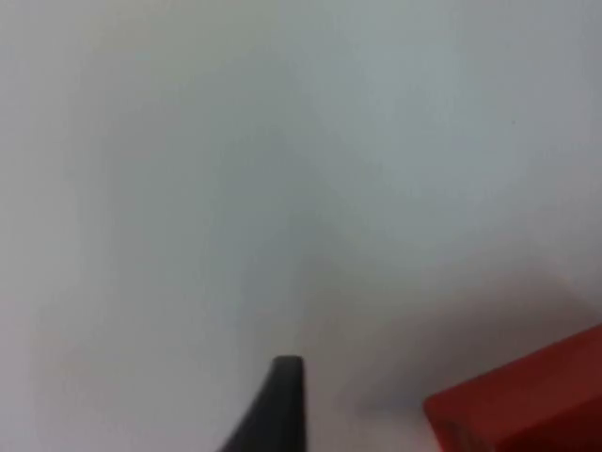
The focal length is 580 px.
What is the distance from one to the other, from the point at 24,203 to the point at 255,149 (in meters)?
0.06

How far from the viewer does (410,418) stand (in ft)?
0.44

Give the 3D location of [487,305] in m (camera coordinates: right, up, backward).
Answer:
(0.044, -0.016, -0.138)

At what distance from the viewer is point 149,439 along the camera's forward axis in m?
0.13

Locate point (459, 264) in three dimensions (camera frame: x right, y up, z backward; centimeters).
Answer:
(3.7, -0.7, -13.9)

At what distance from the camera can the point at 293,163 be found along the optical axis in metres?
0.14

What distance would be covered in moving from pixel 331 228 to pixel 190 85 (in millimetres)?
50

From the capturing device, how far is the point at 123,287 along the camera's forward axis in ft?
0.45

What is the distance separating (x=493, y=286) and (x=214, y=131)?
0.08 m

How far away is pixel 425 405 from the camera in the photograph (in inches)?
5.23

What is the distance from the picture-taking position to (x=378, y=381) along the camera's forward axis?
0.13 metres

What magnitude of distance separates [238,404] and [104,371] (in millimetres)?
31

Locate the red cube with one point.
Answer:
(526, 406)

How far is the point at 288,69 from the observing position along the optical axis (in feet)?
0.48

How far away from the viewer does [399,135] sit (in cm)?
14.4
